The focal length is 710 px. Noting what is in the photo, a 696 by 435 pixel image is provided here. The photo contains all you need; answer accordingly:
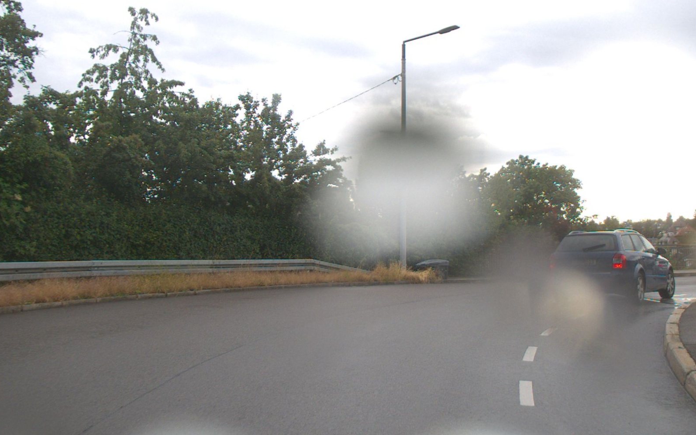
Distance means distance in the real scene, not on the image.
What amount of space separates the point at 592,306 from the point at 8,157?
503 inches

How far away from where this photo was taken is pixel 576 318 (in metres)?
11.4

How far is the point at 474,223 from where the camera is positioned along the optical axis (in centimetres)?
2984

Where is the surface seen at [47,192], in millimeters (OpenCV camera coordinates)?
(-7698, -607, 17913)

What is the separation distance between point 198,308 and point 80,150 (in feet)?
30.9

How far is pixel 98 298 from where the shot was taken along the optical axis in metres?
13.6

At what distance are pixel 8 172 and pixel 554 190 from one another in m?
44.7

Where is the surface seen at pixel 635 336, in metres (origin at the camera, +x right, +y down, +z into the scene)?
(3.90, 1.53, 9.62)

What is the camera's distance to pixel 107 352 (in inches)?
320

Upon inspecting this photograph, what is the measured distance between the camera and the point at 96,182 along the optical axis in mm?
18328

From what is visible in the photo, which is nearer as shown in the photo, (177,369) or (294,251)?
(177,369)

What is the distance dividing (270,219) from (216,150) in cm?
429

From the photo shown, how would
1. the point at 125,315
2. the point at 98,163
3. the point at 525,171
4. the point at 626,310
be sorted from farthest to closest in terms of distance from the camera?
the point at 525,171, the point at 98,163, the point at 626,310, the point at 125,315

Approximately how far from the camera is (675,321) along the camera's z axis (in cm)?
966

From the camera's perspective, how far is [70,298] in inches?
511

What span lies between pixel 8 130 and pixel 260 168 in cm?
1008

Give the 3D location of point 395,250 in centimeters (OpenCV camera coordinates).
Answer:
(191, 127, 2827)

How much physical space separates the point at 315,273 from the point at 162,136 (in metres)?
5.82

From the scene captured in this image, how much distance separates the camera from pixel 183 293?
1612 centimetres

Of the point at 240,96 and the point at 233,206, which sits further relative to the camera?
the point at 240,96

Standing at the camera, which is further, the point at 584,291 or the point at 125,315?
the point at 584,291

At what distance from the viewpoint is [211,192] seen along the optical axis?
20.2 meters

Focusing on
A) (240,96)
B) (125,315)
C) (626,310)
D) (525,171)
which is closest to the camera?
(125,315)
